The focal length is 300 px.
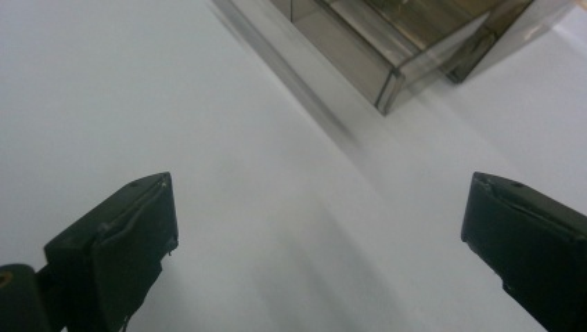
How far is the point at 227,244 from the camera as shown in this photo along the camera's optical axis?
0.464 feet

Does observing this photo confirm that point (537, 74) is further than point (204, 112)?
Yes

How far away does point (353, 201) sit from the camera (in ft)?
0.524

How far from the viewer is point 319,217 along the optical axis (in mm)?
153

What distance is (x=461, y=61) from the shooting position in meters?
0.193

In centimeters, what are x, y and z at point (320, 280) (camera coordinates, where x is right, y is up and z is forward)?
(1.3, -5.3, 14.0)

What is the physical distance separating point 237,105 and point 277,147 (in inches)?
1.40

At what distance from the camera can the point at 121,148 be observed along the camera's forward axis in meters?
0.155

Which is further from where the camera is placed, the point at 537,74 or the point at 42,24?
the point at 537,74

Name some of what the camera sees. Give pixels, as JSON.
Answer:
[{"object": "box", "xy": [386, 53]}]

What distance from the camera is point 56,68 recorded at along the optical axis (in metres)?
0.170

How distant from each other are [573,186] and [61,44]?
12.68 inches

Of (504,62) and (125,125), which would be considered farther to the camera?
(504,62)

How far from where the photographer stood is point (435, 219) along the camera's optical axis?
162 millimetres

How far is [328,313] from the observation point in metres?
0.135

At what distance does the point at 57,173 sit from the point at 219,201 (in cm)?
7.9

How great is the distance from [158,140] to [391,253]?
134 millimetres

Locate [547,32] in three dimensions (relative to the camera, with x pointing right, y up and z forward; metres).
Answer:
(0.210, 0.110, 0.246)
